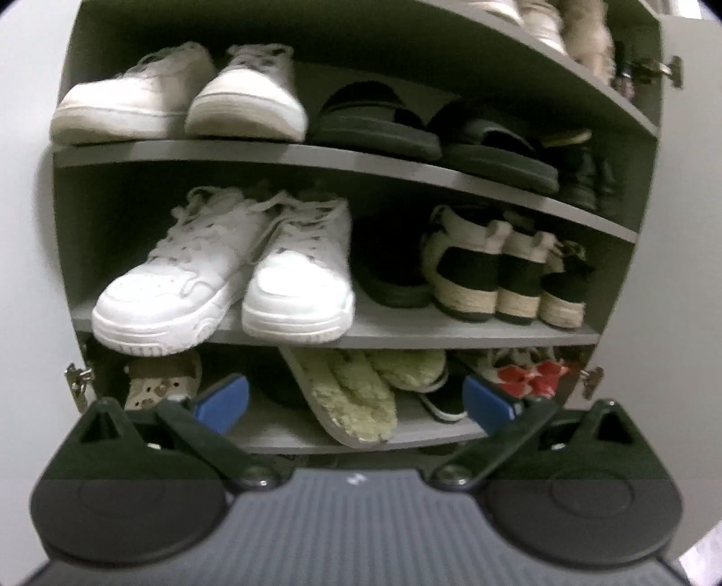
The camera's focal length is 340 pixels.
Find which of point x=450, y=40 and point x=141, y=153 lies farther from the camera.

Point x=450, y=40, by depth.

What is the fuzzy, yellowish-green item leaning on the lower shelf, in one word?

Slipper

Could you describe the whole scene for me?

A grey cabinet stands open with its doors swung to either side, and its shelves hold white sneakers, dark sandals or slippers, black-and-cream shoes and other footwear. Lower down there are fuzzy yellow-green slippers, a beige clog with holes and some red-and-white shoes. A black gripper with two blue-padded fingers reaches in from the bottom of the view, holding nothing.

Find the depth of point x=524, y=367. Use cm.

Close to 47.4 cm.

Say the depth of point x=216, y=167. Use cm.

The depth is 48.8 cm.

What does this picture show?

It shows an open cabinet with shelves full of shoes, seen from behind a black gripper with blue-tipped fingers.

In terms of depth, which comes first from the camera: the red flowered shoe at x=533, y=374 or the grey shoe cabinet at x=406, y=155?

Closer: the grey shoe cabinet

